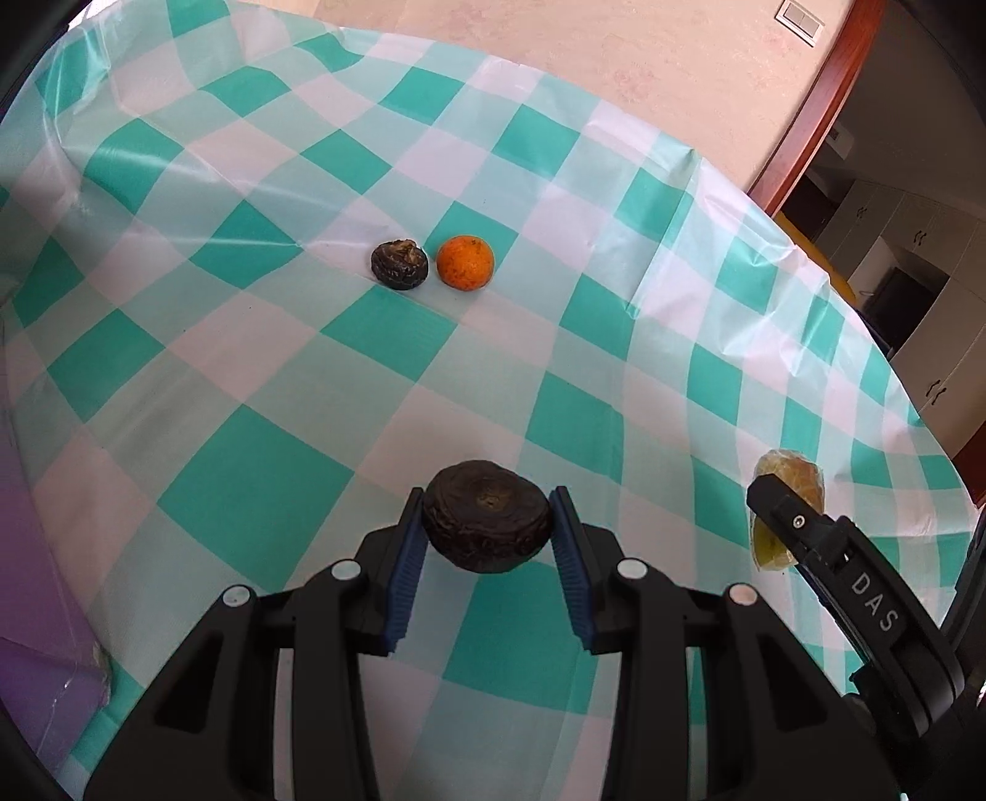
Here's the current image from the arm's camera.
Input: open gripper how much for the dark wrinkled fruit located at <484, 516>? Reply in plain English.
Output: I'd estimate 1.5 inches.
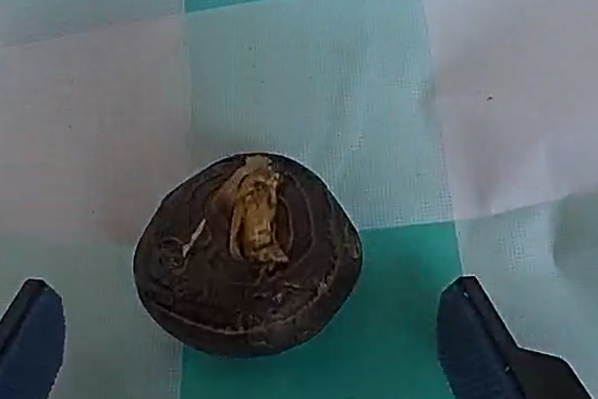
Input: open gripper how much for the dark fruit located at <243, 264>? Reply in plain English.
Output: I'd estimate 1.6 inches.
